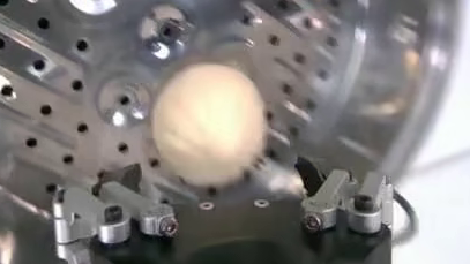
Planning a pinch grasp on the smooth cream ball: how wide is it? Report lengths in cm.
6.9
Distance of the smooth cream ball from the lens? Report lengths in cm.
20.9
